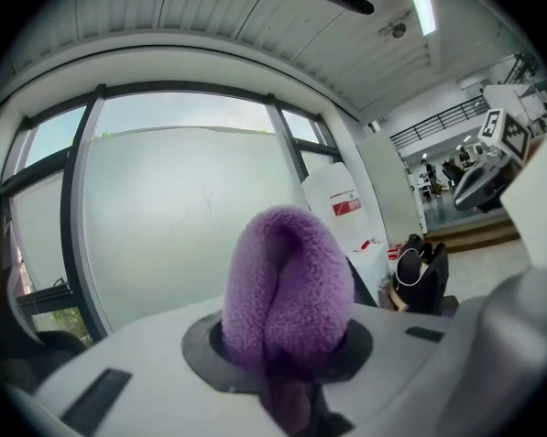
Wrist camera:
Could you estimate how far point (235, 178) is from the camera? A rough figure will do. around 99 centimetres
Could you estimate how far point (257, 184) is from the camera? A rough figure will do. around 107 centimetres
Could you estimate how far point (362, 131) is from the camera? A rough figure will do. around 237 centimetres
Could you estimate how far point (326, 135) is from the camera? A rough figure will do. around 191 centimetres
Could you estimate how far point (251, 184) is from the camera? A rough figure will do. around 105 centimetres
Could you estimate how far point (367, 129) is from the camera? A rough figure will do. around 285 centimetres
